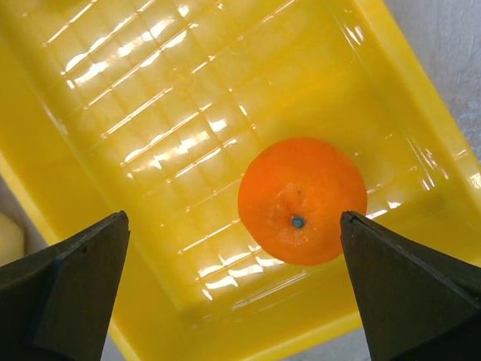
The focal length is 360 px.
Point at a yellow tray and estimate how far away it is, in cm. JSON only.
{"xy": [125, 78], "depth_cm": 26.6}
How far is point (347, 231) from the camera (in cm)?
14.7
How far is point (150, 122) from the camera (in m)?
0.269
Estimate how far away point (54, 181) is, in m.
0.255
